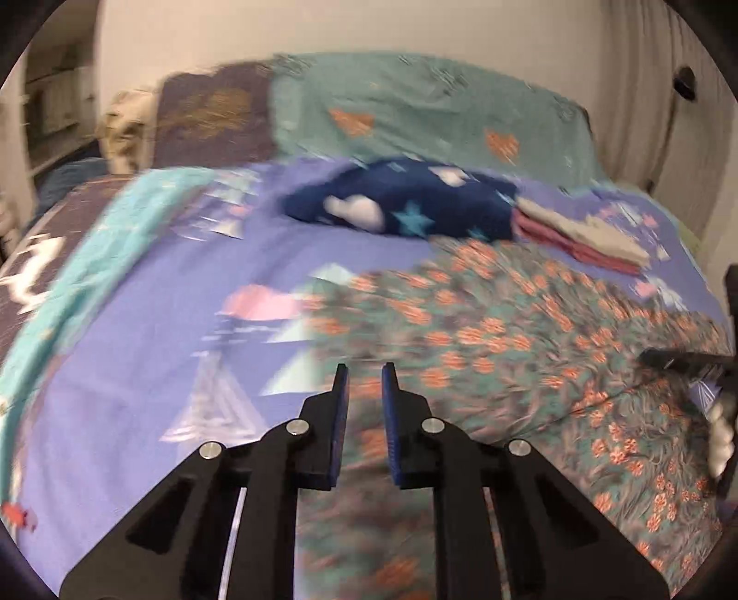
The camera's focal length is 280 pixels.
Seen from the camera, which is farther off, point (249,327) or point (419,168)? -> point (419,168)
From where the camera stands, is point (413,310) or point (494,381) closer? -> point (494,381)
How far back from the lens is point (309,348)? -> around 8.7 inches
